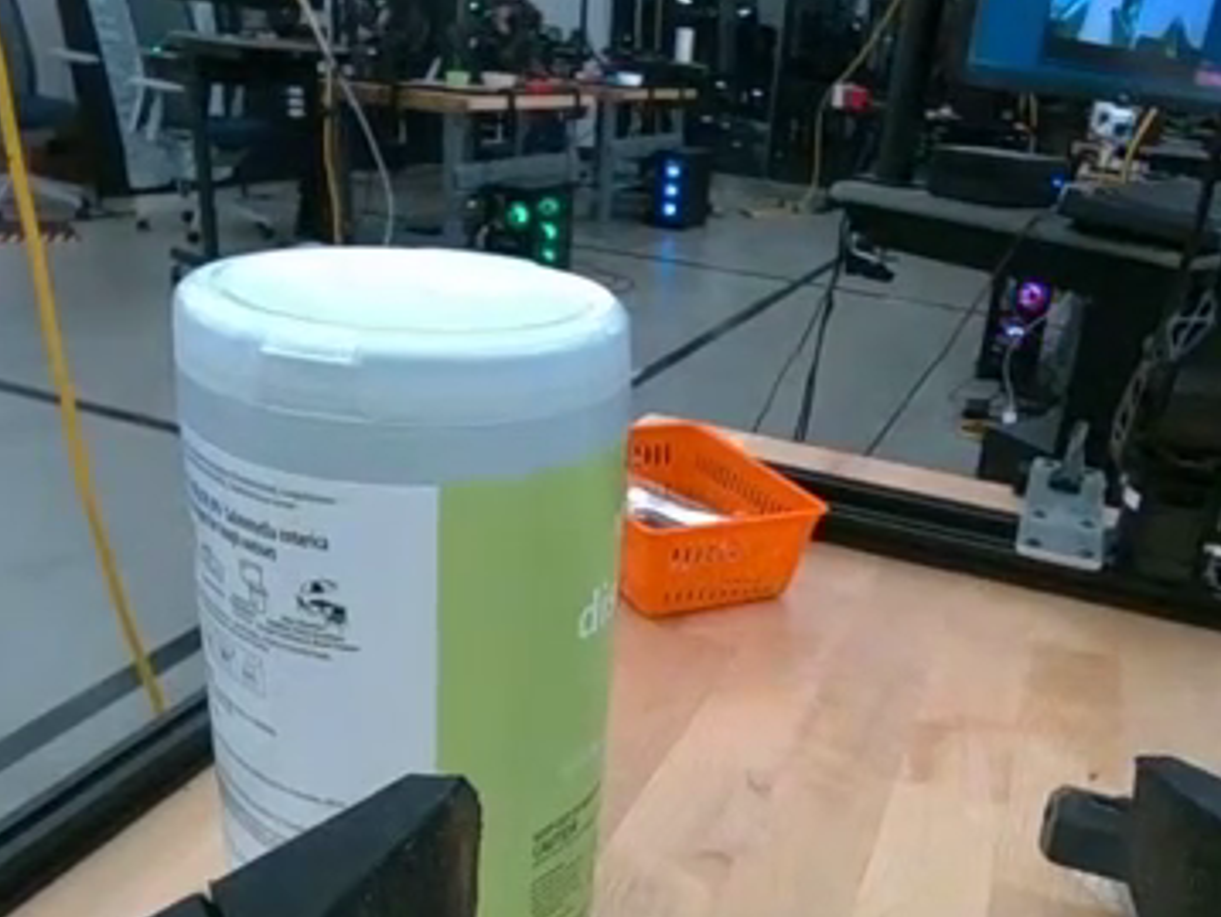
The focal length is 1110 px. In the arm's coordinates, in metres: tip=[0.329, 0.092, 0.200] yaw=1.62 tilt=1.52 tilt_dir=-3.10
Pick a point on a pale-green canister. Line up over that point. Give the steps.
Pale-green canister: pixel (400, 625)
Going straight down, the gripper lands: below the image
Offset right in the image ≈ -0.073 m
Offset up in the image ≈ 0.131 m
Image right, in the arm's axes = (cos(yaw), sin(yaw)) = (cos(1.62), sin(1.62)) = (-0.049, 0.999)
Image up, in the arm's axes = (-sin(yaw), cos(yaw)) = (-0.999, -0.049)
Move = offset right · image right + offset up · image up = -0.073 · (-0.049, 0.999) + 0.131 · (-0.999, -0.049) = (-0.127, -0.079) m
Target = tip + move = (0.329, 0.092) + (-0.127, -0.079) = (0.202, 0.013) m
Length of the move = √((-0.127)² + (-0.079)²) = 0.150 m
Already lined up (within 0.02 m)? 0.150 ≥ 0.02, so no
